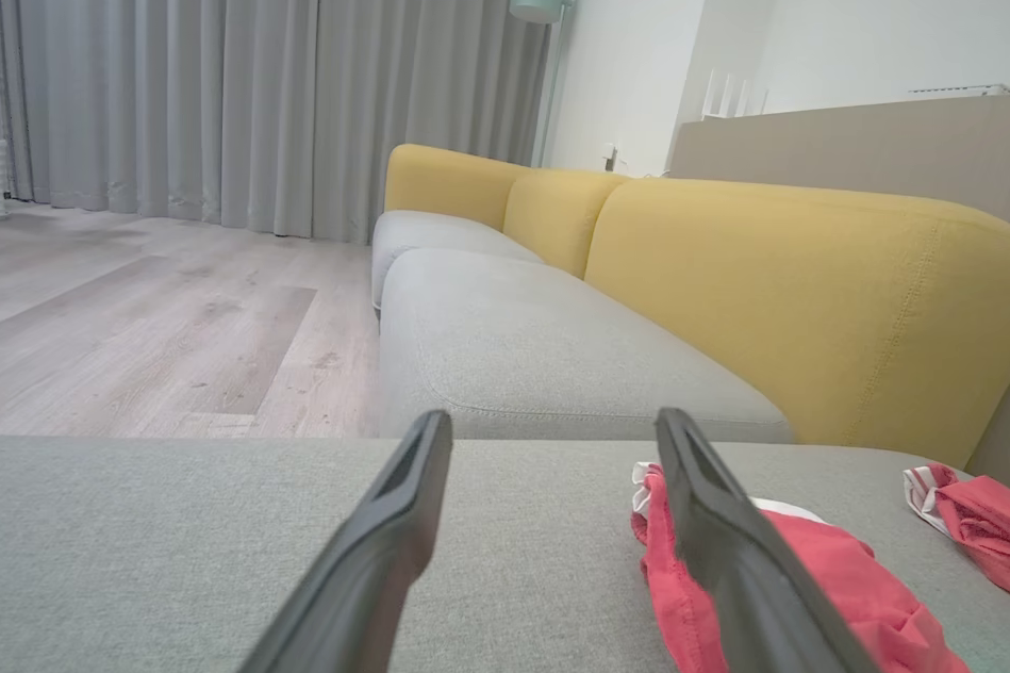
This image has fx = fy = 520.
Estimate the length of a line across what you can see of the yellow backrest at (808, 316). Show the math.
Physical span ≈ 40.7 cm
Endpoints: (792, 425), (827, 190)
Span in pixels = √((827 − 792)² + (425 − 190)²) = 238 px
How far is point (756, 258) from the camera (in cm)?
94.0
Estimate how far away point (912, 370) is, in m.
0.713
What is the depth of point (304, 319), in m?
1.771
